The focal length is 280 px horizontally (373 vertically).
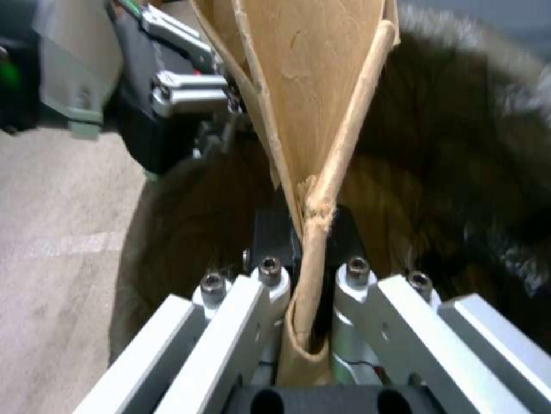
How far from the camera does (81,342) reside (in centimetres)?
55.4

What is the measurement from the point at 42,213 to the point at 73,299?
32.3 cm

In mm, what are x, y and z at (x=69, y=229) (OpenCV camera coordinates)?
(-556, 40, 748)

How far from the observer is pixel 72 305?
1.990ft

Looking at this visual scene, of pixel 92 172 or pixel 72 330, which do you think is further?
pixel 92 172

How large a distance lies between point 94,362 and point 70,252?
27.8cm

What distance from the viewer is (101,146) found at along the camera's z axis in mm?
963

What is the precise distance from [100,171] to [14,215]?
0.238 meters

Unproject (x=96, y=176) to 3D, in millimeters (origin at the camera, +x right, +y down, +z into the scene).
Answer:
(-561, -77, 868)

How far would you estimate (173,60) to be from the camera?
0.635ft

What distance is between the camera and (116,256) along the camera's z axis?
2.193 feet

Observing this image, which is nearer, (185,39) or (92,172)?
(185,39)

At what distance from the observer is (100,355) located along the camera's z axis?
536 millimetres

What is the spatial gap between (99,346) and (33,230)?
417mm

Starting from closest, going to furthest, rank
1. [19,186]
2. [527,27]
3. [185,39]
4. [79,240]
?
[185,39] < [527,27] < [79,240] < [19,186]

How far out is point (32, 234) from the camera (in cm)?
75.4

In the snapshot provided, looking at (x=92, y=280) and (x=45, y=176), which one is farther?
(x=45, y=176)

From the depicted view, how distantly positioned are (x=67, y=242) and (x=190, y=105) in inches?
29.10

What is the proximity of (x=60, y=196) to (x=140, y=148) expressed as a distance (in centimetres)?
86.9

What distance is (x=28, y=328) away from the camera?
0.588 meters

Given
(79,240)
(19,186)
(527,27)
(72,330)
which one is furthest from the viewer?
(19,186)

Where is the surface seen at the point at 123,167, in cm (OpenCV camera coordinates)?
(-47.9, -10.0, 87.7)

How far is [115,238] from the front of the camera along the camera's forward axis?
703mm
